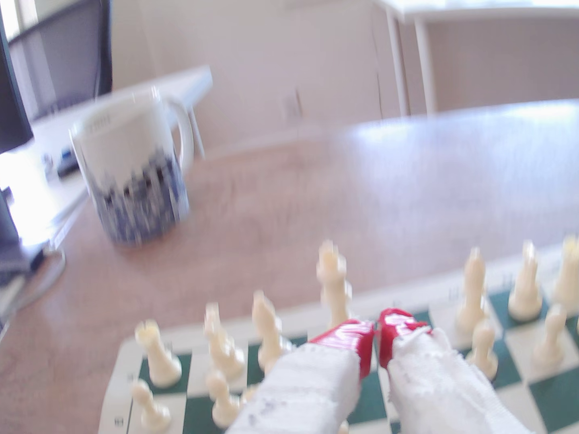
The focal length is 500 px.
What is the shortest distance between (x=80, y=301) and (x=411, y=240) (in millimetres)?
250

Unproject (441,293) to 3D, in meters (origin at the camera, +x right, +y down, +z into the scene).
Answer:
(0.087, 0.045, 0.276)

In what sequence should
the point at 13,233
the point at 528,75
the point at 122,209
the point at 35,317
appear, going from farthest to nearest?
the point at 528,75 > the point at 13,233 > the point at 122,209 > the point at 35,317

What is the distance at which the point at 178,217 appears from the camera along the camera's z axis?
0.413 metres

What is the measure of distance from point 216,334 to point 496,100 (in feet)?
6.090

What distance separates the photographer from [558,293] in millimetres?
244

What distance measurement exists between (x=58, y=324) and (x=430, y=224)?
0.285 metres

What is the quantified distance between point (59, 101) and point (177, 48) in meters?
0.636

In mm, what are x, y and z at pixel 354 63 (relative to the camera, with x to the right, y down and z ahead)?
(235, -579, 1778)

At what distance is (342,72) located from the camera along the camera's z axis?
5.911ft

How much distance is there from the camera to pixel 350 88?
183.4 centimetres

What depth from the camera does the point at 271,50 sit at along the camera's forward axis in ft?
5.842

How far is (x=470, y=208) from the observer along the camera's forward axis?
0.340 metres

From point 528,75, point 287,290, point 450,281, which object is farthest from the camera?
point 528,75

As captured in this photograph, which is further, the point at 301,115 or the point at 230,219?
the point at 301,115

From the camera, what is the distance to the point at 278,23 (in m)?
1.721

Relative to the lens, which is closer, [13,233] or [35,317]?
[35,317]

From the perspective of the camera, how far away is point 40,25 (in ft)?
3.939

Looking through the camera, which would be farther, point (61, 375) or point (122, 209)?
point (122, 209)

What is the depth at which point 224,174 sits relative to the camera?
1.537 ft

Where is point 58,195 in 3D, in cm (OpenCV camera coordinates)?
(-28.8, -2.7, 54.5)

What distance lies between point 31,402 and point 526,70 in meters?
1.989

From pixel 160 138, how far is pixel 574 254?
0.316 meters
